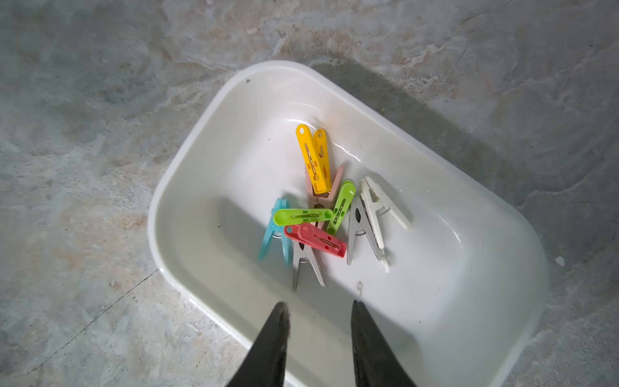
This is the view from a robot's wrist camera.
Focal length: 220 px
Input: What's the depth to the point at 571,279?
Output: I'd say 20 cm.
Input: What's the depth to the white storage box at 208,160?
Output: I'd say 17 cm.
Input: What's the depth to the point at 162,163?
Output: I'd say 21 cm.
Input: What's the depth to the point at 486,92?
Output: I'd say 21 cm.
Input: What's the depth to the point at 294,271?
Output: I'd say 20 cm.
